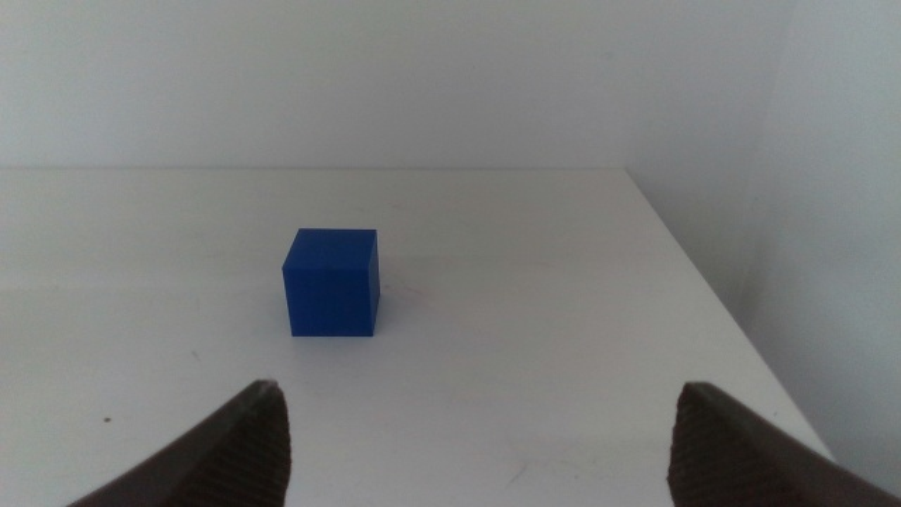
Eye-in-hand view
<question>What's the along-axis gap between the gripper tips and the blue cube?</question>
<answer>25.5 centimeters</answer>
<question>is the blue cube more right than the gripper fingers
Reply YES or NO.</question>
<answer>NO</answer>
